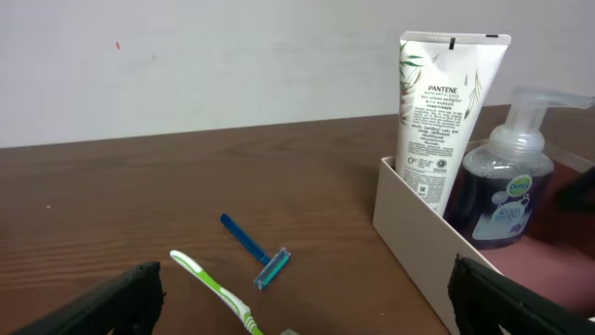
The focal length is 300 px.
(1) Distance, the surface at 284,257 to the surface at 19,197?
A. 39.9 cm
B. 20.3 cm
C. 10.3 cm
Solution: A.
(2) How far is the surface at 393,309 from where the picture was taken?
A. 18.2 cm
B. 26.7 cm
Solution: B.
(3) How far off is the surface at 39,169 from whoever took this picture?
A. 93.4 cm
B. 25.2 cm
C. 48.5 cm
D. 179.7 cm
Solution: C.
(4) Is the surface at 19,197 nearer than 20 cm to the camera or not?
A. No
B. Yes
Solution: A.
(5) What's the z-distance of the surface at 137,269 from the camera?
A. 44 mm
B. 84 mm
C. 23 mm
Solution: B.
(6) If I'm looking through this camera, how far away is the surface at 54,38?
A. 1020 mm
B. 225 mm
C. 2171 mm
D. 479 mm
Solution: D.
